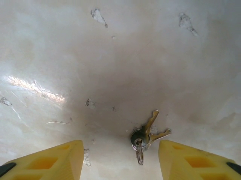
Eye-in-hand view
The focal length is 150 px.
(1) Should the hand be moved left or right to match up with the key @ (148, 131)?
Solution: right
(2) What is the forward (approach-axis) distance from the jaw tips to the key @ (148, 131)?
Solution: 1.3 centimetres
